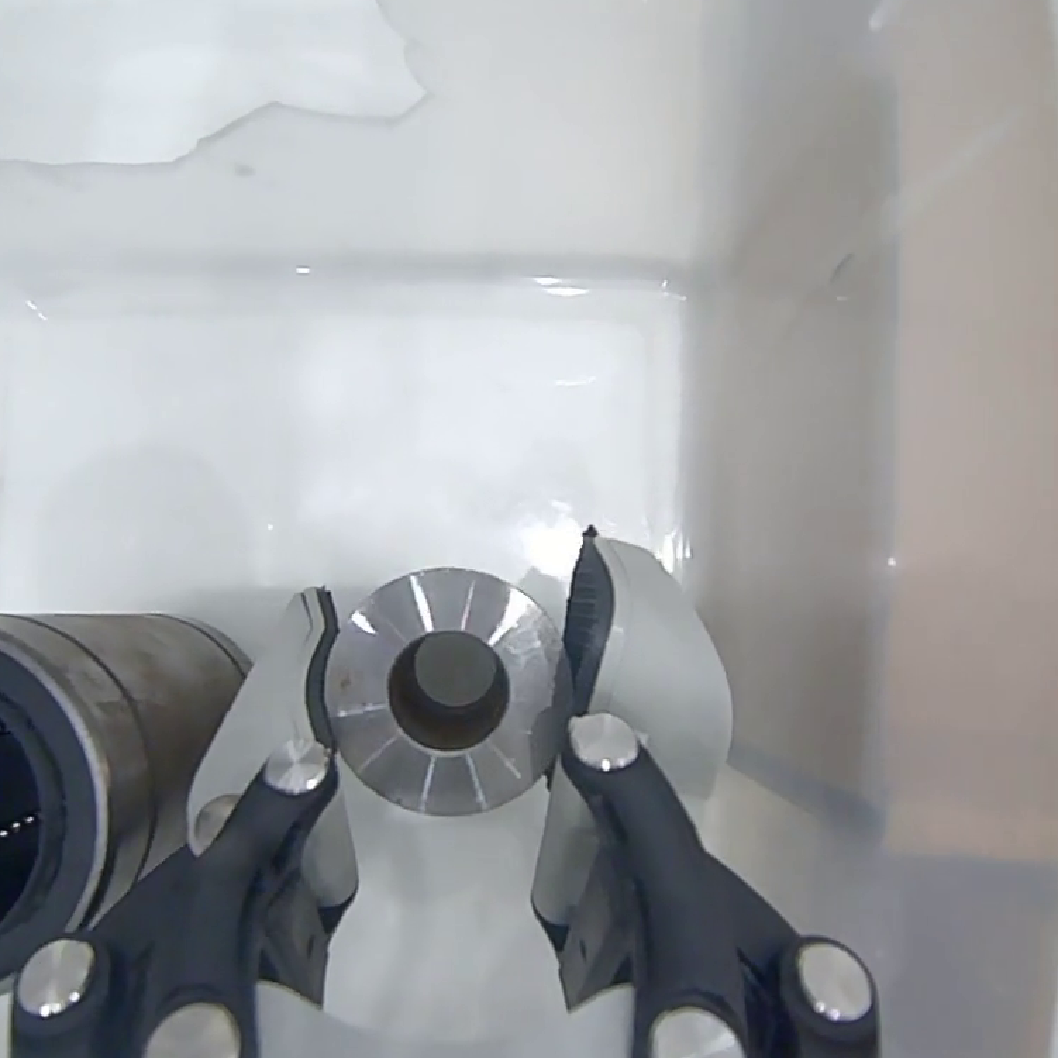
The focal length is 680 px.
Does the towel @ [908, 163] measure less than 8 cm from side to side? I can't spot any towel.
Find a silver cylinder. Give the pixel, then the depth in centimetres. [445, 693], 10.7 cm
